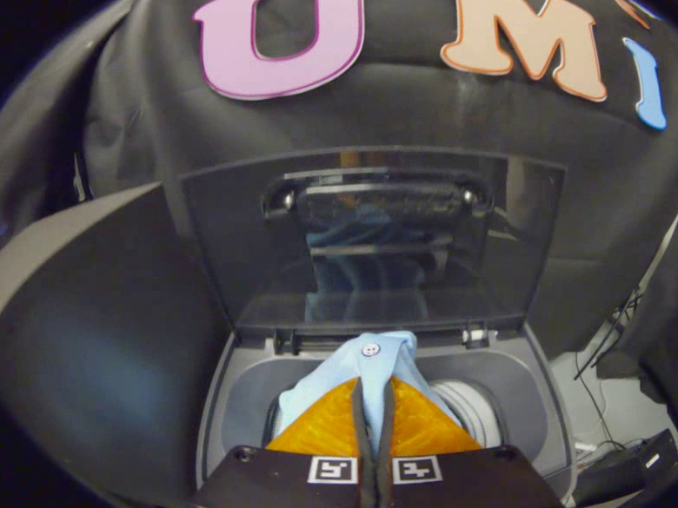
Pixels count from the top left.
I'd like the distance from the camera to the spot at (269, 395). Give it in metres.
I'd say 0.288 m.
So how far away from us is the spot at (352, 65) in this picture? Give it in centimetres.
Looks like 31.8 cm.
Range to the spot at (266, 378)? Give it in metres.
About 0.289 m.
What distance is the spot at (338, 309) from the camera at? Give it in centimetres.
The depth is 30.3 cm.
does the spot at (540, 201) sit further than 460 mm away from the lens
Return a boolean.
False
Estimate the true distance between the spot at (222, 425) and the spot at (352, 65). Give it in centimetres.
Around 52.7 cm.
